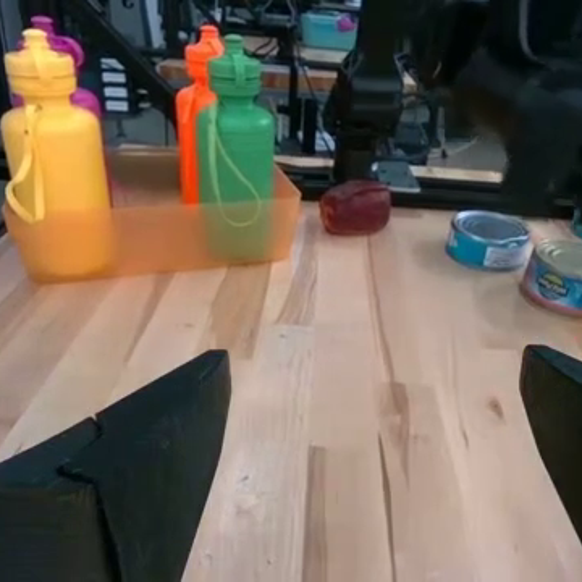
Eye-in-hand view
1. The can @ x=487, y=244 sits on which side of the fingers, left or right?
right
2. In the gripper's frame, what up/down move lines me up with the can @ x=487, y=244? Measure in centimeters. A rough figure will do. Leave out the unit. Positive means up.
-9
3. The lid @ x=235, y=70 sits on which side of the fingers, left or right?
left
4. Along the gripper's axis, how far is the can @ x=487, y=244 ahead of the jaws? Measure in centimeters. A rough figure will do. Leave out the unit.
42
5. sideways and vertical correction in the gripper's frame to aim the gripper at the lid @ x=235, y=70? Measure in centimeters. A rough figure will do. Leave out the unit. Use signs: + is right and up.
[-10, 7]
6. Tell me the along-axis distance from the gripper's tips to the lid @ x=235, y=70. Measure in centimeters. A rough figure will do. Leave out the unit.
39
